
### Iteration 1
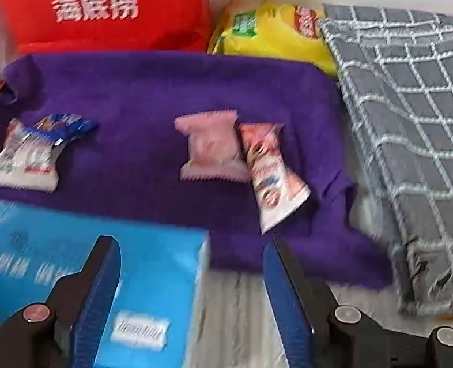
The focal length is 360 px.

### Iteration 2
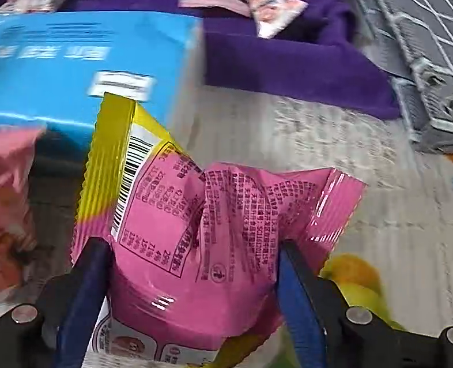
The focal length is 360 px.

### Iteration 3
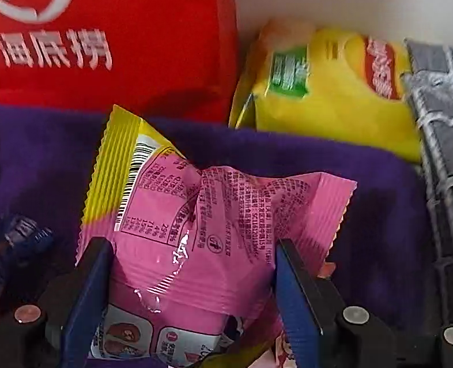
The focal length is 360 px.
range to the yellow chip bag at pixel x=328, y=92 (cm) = 22.8
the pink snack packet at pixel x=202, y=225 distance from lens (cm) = 10.0
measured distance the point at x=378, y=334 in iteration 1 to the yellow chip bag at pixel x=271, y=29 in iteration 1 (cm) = 35.0
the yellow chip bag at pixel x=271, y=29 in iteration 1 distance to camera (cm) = 35.8
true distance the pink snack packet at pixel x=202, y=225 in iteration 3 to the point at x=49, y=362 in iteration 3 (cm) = 5.6
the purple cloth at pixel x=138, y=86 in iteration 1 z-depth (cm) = 35.4
